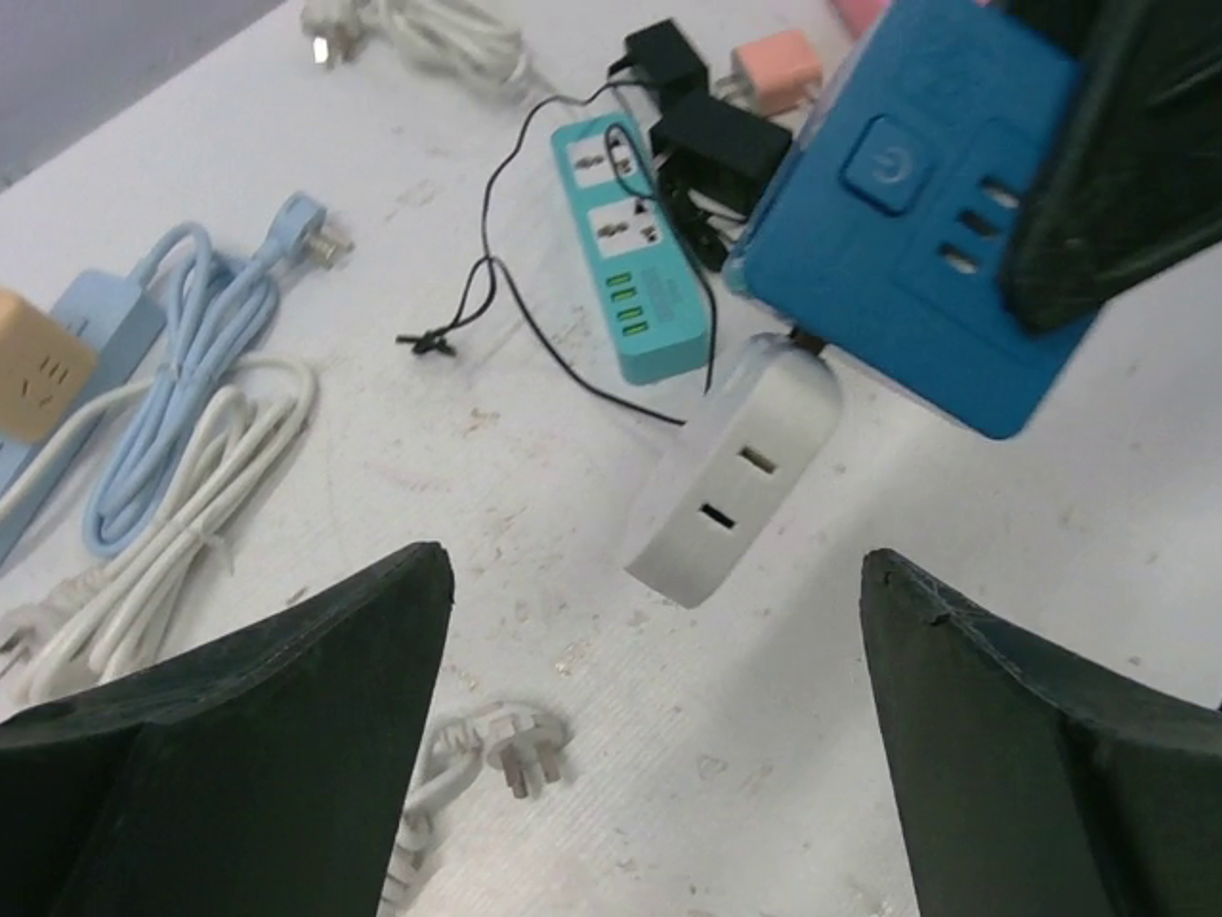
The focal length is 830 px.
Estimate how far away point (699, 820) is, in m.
0.35
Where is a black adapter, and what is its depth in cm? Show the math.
Pixel: (722, 148)
Opposite edges: (696, 190), (735, 107)
Size in pixels = √((735 - 696)² + (190 - 107)²) = 92 px
Actual size ≈ 5.0 cm
Depth = focal length × actual size / size in pixels = 830 × 5.0 / 92 = 45.1 cm
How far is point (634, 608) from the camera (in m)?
0.39
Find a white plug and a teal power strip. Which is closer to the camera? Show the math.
White plug: at (749, 444), depth ≈ 15.0 cm
Teal power strip: at (648, 291), depth ≈ 42.3 cm
Compare the depths: 15.0 < 42.3
Closer: white plug
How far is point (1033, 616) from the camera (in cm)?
37.9
